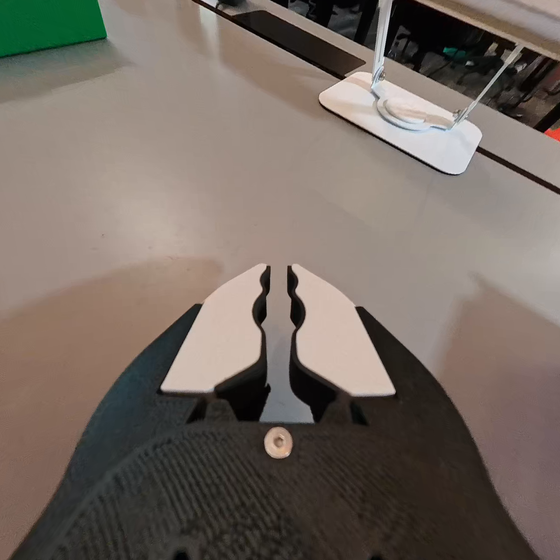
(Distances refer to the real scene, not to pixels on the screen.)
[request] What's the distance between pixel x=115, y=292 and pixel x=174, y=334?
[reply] Approximately 11.7 centimetres
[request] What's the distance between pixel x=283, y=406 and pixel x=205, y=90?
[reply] Approximately 37.8 centimetres
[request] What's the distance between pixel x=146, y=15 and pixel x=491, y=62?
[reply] Approximately 372.1 centimetres
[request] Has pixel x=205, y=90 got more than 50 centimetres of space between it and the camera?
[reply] No
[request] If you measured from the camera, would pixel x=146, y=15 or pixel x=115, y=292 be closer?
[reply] Pixel x=115, y=292
